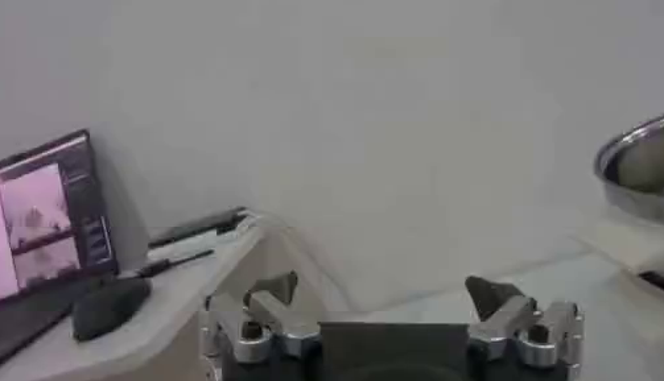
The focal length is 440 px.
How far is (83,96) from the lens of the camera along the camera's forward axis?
29.69 inches

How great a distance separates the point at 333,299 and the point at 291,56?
0.416 metres

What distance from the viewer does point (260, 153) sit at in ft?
2.361

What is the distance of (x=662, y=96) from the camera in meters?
0.563

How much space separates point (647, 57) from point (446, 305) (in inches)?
17.85

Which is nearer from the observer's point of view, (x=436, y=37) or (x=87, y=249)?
(x=436, y=37)

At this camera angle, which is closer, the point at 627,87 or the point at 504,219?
the point at 627,87

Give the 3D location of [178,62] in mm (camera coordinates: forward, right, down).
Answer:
(704, -244, -205)

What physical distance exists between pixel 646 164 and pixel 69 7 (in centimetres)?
83.8

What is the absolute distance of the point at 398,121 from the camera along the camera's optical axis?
65.6 centimetres

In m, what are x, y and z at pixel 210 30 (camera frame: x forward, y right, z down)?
(0.679, -0.187, -0.248)

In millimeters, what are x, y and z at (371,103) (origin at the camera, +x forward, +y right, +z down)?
(657, 61, -133)

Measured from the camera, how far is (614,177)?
0.379m

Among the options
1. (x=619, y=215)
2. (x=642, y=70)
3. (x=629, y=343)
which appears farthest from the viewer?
(x=642, y=70)

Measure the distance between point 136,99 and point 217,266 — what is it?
339 millimetres

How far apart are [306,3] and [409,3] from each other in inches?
5.95

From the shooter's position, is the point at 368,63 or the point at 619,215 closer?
the point at 619,215

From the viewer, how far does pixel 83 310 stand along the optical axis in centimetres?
49.6

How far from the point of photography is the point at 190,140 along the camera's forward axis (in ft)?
2.422

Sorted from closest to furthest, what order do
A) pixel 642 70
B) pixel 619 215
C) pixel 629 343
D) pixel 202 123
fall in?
pixel 619 215 < pixel 629 343 < pixel 642 70 < pixel 202 123

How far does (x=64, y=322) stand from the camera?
23.25 inches

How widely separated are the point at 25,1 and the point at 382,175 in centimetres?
64.4

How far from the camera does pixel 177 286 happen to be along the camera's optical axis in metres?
0.565
